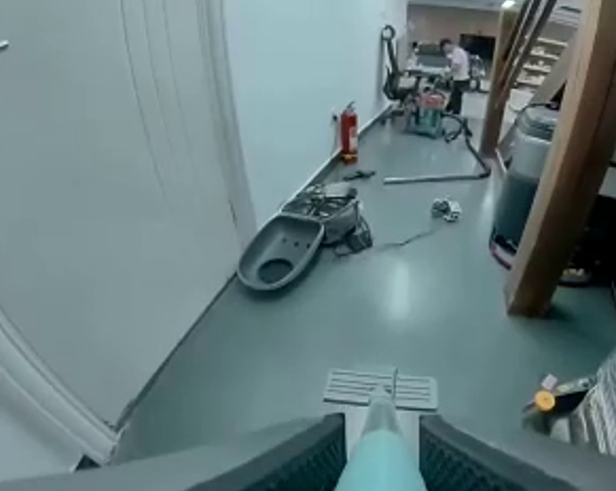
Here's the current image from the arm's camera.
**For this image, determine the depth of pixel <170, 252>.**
About 130 centimetres.

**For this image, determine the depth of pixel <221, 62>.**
About 129 centimetres.

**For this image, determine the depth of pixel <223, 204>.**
About 157 centimetres.

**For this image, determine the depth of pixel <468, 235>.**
About 189 centimetres.

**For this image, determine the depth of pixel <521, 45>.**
About 201 centimetres.

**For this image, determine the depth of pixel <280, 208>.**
About 219 centimetres.

